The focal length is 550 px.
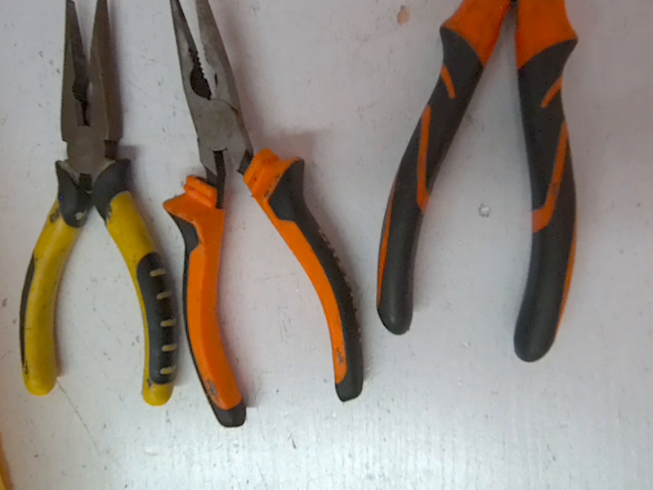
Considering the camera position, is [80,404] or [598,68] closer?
[598,68]

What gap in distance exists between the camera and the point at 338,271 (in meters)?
0.214

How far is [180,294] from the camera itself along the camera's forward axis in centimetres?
24.4

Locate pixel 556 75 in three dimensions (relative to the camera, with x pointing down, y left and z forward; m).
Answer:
(-0.055, -0.080, 0.185)

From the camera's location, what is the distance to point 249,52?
0.755ft

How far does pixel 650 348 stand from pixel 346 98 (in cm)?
14.7

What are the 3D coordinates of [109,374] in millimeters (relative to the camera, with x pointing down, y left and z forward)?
(55, 98, 257)

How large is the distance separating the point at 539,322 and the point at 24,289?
215mm

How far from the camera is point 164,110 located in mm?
242

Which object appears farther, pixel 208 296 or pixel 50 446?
pixel 50 446

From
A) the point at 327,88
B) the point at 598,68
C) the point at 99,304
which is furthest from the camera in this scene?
the point at 99,304

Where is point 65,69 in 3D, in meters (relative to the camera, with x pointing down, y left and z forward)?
(-0.070, 0.111, 0.240)

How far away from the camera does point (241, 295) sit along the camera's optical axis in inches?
9.39

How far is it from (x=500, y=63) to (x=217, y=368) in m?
0.159

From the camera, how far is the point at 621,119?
0.197 metres

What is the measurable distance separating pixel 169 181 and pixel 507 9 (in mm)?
151

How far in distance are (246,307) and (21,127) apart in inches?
5.18

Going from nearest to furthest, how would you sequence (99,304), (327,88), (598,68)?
(598,68) → (327,88) → (99,304)

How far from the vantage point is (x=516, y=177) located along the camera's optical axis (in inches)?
8.16

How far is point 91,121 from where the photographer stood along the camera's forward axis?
238 millimetres

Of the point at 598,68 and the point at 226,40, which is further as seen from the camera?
the point at 226,40

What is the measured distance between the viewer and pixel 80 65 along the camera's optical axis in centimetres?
24.3

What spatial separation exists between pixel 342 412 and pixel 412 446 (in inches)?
1.23
